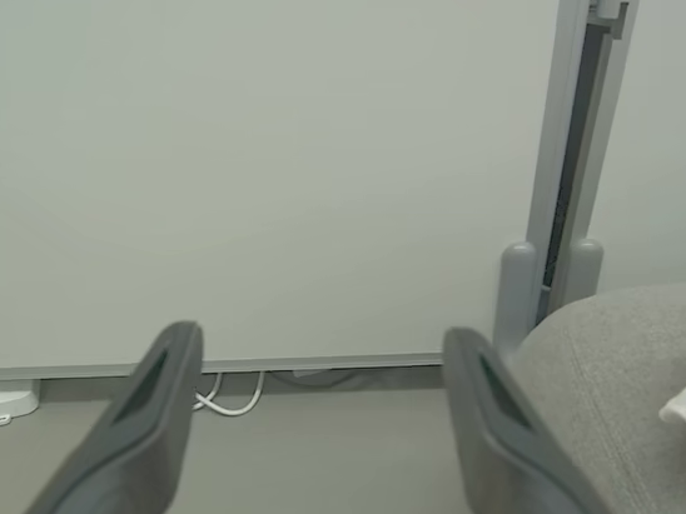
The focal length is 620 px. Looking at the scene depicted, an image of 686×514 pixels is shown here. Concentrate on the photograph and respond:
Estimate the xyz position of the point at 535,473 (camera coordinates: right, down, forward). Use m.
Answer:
(0.024, 0.027, 0.076)

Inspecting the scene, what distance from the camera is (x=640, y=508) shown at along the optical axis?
0.294 metres

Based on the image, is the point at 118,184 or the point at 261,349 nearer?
the point at 118,184

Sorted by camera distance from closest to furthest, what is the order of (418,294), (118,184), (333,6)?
(333,6) < (118,184) < (418,294)

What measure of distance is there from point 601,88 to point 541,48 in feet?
0.256

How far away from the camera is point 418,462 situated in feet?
2.457

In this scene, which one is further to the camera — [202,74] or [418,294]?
[418,294]

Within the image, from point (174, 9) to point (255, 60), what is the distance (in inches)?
3.52

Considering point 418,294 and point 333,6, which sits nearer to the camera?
point 333,6

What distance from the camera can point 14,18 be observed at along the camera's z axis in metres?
0.604

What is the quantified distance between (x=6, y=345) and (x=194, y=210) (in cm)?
33.7

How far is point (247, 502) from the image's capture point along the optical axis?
70.1 cm

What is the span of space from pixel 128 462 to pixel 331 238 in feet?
2.149

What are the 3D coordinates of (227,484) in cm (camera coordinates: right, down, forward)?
(-14.3, 27.9, 72.6)

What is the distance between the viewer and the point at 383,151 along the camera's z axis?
26.73 inches

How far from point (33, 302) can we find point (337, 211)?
0.404 m

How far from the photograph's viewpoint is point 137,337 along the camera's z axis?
78.8cm

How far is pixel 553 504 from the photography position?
71 millimetres

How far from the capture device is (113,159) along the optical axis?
0.675 m

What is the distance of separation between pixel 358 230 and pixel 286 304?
0.136m

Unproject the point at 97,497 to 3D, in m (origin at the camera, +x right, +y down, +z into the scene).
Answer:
(-0.030, 0.029, 0.070)

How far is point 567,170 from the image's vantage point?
709 millimetres

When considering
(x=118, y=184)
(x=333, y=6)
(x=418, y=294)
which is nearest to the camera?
(x=333, y=6)
